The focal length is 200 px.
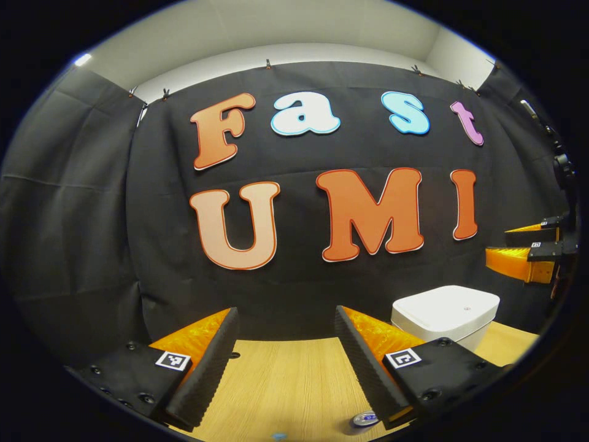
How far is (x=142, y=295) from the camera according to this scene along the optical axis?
0.471 metres

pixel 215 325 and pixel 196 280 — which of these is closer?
pixel 215 325

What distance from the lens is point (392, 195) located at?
0.556 meters

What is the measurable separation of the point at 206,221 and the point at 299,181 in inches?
13.15

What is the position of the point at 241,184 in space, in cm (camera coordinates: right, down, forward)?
(-16.9, -13.4, 60.2)

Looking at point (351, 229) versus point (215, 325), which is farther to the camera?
point (351, 229)

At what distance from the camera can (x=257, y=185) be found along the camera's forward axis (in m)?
0.591

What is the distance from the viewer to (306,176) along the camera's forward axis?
58.1 cm

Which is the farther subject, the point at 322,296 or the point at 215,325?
the point at 322,296

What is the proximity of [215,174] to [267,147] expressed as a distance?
20.5 centimetres

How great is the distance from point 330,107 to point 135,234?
0.871 meters

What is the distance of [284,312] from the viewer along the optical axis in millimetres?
569

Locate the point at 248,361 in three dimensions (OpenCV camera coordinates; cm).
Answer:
(-13.6, 49.5, 44.8)

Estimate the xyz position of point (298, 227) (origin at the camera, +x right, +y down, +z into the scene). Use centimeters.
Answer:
(1.2, 2.1, 57.5)

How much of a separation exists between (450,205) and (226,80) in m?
1.070

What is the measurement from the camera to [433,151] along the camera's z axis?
19.47 inches

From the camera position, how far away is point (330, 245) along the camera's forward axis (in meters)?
0.566

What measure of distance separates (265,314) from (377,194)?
0.555 meters

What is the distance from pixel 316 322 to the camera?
1.852ft

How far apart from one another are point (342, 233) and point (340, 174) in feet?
0.660

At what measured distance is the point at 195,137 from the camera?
640 millimetres
